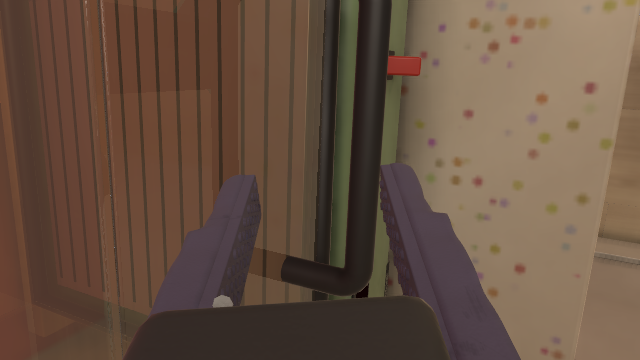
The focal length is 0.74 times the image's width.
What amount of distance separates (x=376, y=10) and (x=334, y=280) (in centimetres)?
14.2

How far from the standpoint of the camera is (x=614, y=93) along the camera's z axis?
35.3 centimetres

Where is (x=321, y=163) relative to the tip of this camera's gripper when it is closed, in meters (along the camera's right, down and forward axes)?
(0.001, -0.014, 0.136)

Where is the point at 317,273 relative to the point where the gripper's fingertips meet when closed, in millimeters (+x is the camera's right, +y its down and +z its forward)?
(-1, 49, 98)

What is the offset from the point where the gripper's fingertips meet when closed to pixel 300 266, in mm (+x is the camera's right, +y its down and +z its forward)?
(-11, 46, 104)

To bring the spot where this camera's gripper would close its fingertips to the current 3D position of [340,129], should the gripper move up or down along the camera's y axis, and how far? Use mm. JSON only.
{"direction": "up", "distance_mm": 38}

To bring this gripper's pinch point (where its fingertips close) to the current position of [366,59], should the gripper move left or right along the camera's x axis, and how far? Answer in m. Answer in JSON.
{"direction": "right", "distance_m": 0.023}

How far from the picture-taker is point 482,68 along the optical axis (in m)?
0.390

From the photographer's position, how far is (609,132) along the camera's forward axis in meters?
0.360

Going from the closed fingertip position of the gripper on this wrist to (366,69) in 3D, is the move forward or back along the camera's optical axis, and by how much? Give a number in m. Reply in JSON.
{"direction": "forward", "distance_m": 0.060}

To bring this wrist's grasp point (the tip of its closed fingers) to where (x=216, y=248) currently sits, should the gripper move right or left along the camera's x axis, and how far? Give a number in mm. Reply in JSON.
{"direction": "left", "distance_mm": 26}

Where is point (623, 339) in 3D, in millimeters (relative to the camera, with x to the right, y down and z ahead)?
(484, 254, 758)

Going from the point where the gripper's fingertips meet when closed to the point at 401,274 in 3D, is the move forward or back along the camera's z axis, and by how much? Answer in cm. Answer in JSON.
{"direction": "back", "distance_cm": 4.3}

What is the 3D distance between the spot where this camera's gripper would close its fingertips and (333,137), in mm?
140

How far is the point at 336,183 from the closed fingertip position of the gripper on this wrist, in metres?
0.159

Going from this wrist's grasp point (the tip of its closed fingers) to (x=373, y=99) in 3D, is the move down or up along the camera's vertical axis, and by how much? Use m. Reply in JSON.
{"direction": "up", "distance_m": 0.043}

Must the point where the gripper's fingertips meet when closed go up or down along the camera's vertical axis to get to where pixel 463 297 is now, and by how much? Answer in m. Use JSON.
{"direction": "down", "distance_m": 0.020}

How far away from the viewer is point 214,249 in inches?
4.77
